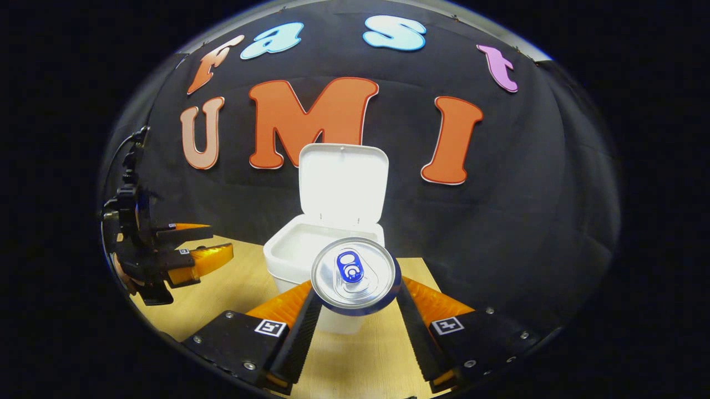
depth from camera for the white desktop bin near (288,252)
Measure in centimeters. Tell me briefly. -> 34.3 centimeters.
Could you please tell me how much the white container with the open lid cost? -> I'm sorry, but I can't tell the price of the white container from the photo.
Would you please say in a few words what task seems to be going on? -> Putting a can into a bin
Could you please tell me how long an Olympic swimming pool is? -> An Olympic swimming pool is 50 metres long.
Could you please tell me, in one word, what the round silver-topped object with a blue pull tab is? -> Can
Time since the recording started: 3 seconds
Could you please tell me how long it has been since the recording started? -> It has been 3 seconds since the recording started.
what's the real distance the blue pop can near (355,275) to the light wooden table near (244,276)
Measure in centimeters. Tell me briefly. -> 59.2 centimeters
